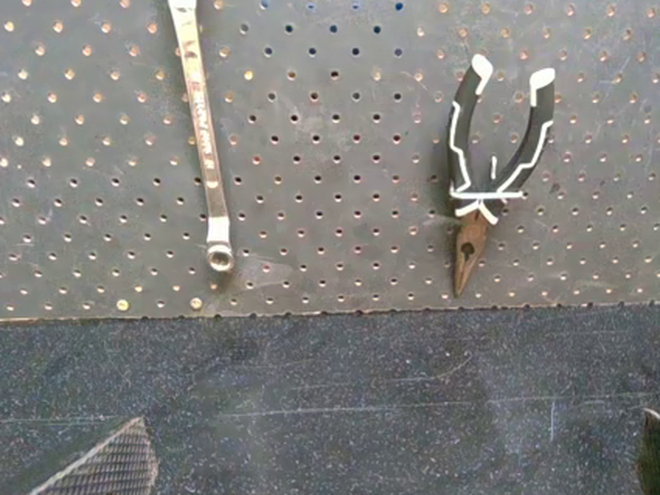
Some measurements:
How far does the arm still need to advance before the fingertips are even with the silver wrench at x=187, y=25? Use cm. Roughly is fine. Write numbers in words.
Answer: twenty-two centimetres
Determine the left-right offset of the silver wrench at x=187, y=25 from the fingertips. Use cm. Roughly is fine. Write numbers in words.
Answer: twelve centimetres to the left
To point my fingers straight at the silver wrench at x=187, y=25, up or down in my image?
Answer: up
